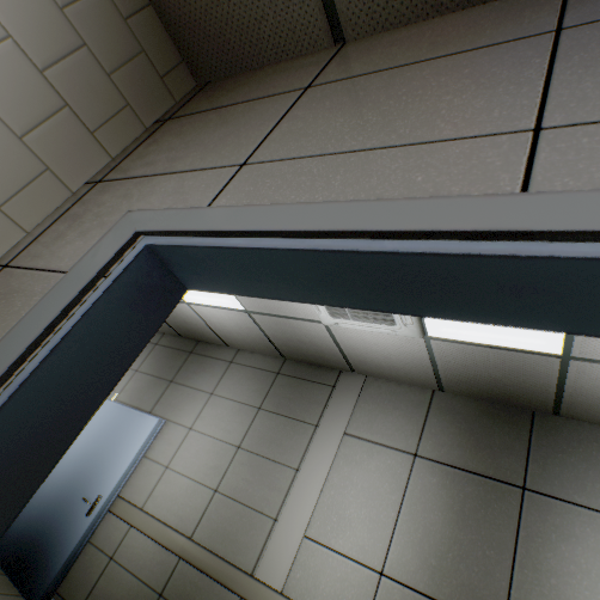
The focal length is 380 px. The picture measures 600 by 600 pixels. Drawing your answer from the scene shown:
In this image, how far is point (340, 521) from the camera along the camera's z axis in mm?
3401

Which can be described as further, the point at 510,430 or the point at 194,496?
the point at 194,496

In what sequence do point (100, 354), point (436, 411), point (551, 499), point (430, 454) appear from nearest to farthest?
point (100, 354) < point (551, 499) < point (430, 454) < point (436, 411)

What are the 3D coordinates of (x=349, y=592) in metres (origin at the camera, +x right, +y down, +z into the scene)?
(0.41, 2.39, 3.03)

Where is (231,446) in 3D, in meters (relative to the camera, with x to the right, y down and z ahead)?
(-0.77, 1.68, 4.41)

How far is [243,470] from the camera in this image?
415 cm

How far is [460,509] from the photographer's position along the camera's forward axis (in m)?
3.06

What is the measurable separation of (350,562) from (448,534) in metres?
0.86

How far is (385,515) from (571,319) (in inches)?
128

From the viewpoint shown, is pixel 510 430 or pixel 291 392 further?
pixel 291 392

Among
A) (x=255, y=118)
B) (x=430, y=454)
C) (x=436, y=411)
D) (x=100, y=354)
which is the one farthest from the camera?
(x=436, y=411)

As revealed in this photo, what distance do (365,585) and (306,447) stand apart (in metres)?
1.33

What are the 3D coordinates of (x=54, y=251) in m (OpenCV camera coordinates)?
(-0.82, -0.16, 1.37)

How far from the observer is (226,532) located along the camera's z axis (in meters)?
3.78

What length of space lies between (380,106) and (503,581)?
10.9 feet

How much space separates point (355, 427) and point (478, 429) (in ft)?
3.96

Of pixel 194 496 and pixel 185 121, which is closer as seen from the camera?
pixel 185 121

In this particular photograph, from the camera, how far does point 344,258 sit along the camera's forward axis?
30.9 inches

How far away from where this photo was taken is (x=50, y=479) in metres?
5.07

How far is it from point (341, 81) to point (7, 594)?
5.50 metres

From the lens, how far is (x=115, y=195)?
1505mm

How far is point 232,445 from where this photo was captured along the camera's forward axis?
4412 mm

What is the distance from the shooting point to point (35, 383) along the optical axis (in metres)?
0.94
